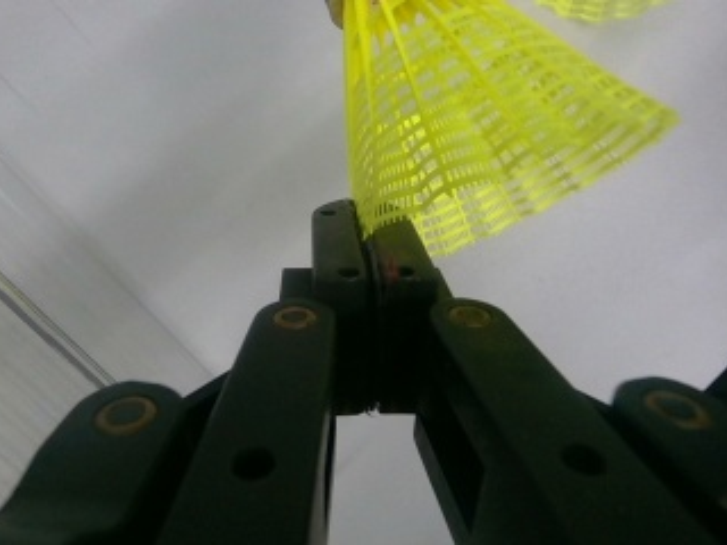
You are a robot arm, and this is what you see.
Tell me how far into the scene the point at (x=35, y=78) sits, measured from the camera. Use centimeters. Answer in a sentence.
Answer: The range from the camera to the point at (x=35, y=78) is 15.2 cm.
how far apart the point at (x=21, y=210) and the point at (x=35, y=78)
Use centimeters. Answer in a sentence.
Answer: The estimated distance from the point at (x=35, y=78) to the point at (x=21, y=210) is 4.3 cm.
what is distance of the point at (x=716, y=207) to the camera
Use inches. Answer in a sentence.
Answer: The z-distance from the camera to the point at (x=716, y=207) is 9.2 in.
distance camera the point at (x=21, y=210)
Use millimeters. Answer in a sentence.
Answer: The distance from the camera to the point at (x=21, y=210) is 155 mm.
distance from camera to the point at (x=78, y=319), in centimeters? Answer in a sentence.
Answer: The estimated depth of the point at (x=78, y=319) from the camera is 16.4 cm.
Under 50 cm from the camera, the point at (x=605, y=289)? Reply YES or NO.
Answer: YES
